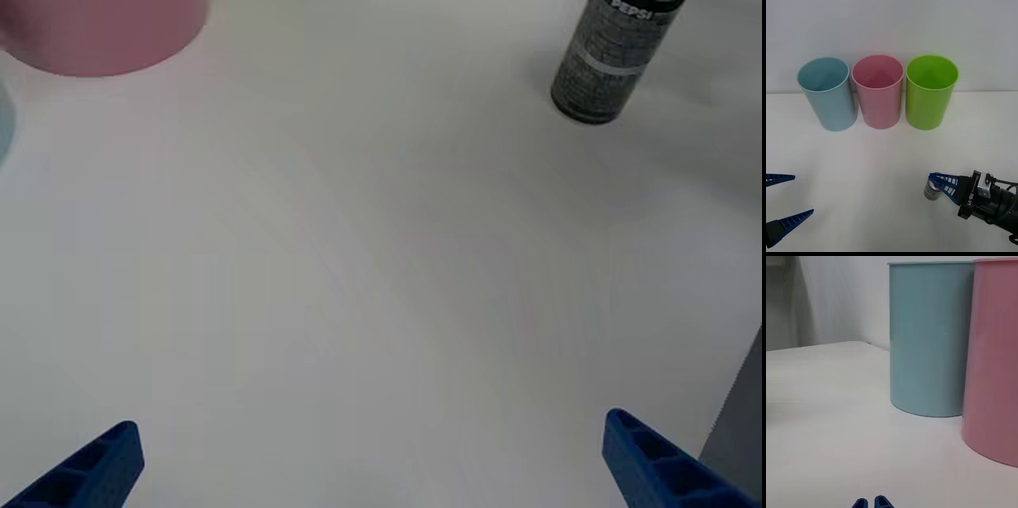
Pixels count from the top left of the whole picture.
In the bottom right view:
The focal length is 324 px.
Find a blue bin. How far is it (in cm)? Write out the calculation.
Location: (926, 339)
Endpoints: (932, 263), (932, 416)
Apparent size = 416 − 263 = 153 px
Physical size ≈ 21.6 cm
Distance = focal length × physical size / apparent size = 324 × 21.6 / 153 = 45.7 cm
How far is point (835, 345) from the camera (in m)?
1.00
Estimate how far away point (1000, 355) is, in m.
0.34
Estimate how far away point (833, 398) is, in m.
0.58
